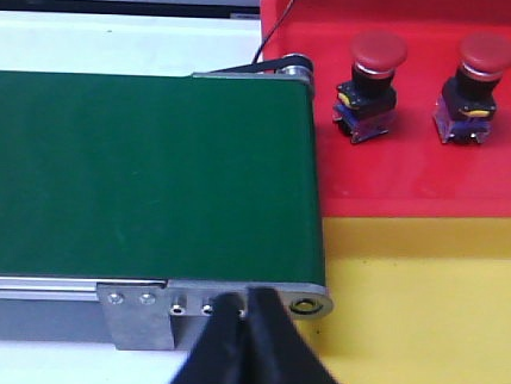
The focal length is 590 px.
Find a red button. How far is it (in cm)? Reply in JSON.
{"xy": [379, 50], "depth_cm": 38.1}
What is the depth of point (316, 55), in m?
0.50
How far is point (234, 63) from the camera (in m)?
0.49
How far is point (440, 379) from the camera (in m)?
0.32
